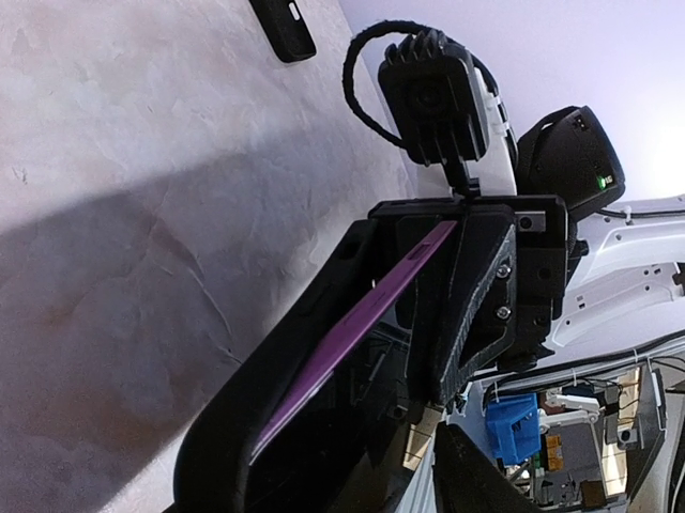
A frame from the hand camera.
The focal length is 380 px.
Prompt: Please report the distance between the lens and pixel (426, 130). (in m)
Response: About 0.143 m

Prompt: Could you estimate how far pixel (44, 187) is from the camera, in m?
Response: About 0.099 m

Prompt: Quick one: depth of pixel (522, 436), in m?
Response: About 0.762 m

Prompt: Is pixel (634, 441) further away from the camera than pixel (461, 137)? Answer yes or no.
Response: Yes

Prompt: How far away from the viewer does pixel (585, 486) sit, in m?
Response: About 2.693 m

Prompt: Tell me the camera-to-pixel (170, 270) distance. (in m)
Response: About 0.146 m

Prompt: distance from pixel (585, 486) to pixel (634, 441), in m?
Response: About 3.238 m

